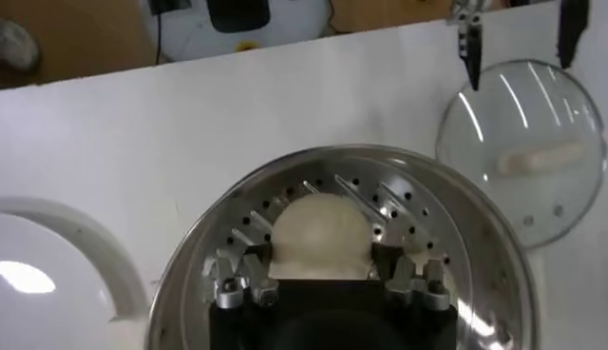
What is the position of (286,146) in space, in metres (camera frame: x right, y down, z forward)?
(-0.029, -0.040, 0.427)

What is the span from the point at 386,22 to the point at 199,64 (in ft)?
3.058

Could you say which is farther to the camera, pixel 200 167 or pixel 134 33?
pixel 134 33

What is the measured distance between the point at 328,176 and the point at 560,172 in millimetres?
426

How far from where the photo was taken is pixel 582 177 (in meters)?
0.488

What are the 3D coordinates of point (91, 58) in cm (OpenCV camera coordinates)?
(-74.1, -40.4, 105.8)

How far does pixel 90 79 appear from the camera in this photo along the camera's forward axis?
39.0 cm

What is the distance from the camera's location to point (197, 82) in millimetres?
411

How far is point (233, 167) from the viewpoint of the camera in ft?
1.372

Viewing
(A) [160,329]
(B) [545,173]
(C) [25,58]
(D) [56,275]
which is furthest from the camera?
(C) [25,58]

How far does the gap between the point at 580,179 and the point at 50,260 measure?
2.489 feet

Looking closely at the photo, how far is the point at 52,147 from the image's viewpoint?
38.5cm

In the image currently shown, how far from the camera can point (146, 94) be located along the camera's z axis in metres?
0.401

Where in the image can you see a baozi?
[319, 238]

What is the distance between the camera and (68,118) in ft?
1.269

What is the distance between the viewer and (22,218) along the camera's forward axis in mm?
361

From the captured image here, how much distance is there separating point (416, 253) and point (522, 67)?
36.6 cm

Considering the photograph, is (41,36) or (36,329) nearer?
(36,329)
